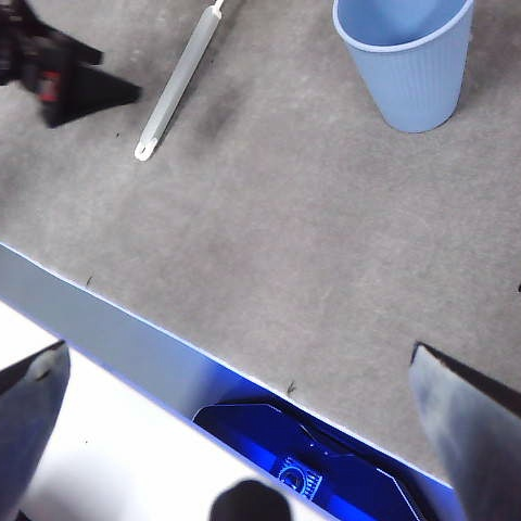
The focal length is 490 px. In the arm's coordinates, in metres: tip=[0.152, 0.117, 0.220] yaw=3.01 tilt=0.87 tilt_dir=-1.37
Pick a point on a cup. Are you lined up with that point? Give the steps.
Cup: pixel (408, 55)
Where the gripper would land if lowered vertically: (362, 433)
Offset right in the picture ≈ 0.062 m
Offset up in the picture ≈ 0.191 m
Picture right, in the arm's axes = (cos(yaw), sin(yaw)) = (cos(3.01), sin(3.01)) = (-0.991, 0.131)
Picture up, in the arm's axes = (-sin(yaw), cos(yaw)) = (-0.131, -0.991)
Move = offset right · picture right + offset up · picture up = 0.062 · (-0.991, 0.131) + 0.191 · (-0.131, -0.991) = (-0.086, -0.181) m
Target = tip + move = (0.152, 0.117) + (-0.086, -0.181) = (0.066, -0.064) m
Distance to move = √((-0.086)² + (-0.181)²) = 0.200 m
Lined up (within 0.02 m)? 0.200 ≥ 0.02, so no
